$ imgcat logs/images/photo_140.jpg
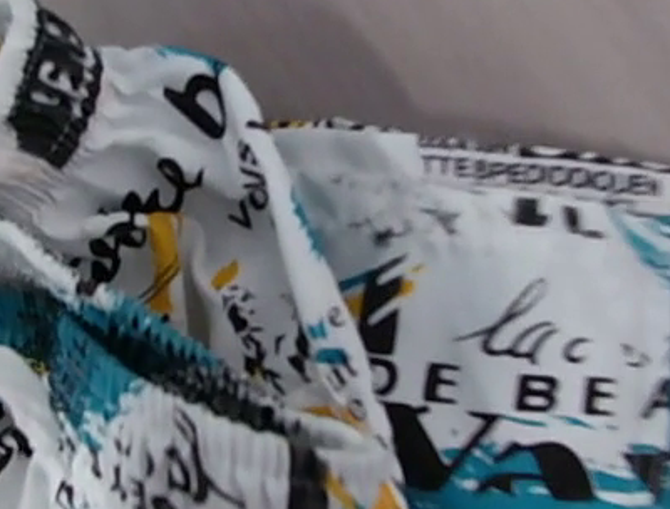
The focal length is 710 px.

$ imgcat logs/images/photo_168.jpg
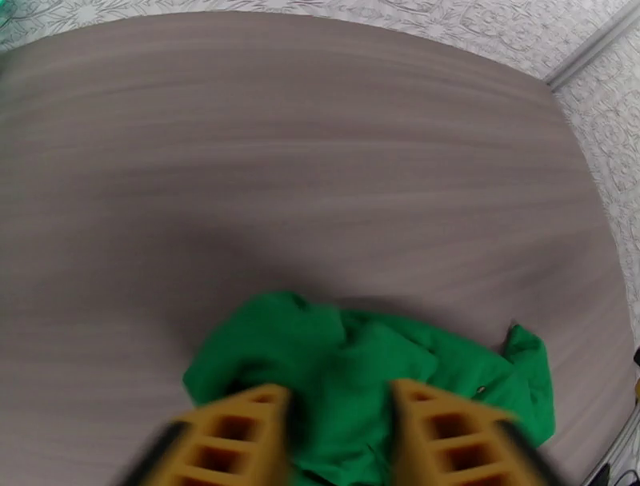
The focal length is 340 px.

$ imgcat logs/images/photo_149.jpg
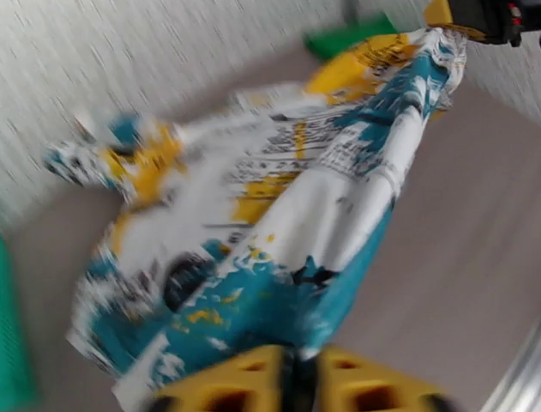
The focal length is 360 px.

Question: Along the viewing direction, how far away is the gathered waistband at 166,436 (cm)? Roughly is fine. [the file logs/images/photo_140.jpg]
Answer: 10 centimetres

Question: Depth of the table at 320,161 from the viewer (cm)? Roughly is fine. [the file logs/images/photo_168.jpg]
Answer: 28 centimetres

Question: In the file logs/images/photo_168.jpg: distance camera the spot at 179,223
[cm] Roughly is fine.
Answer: 22 centimetres

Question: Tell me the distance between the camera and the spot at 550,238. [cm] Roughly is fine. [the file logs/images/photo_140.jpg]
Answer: 14 centimetres

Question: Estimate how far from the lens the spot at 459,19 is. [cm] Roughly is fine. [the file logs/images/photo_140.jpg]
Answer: 16 centimetres

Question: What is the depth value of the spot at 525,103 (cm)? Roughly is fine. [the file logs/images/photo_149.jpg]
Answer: 60 centimetres

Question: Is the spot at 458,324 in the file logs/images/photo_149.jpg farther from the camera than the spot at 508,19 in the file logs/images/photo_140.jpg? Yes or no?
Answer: Yes

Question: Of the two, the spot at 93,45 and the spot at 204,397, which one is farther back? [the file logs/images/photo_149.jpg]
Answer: The spot at 93,45

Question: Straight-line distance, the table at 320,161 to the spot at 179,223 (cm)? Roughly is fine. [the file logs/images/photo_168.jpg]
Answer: 13 centimetres

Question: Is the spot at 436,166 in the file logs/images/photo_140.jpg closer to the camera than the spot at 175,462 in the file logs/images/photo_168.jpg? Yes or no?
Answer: No

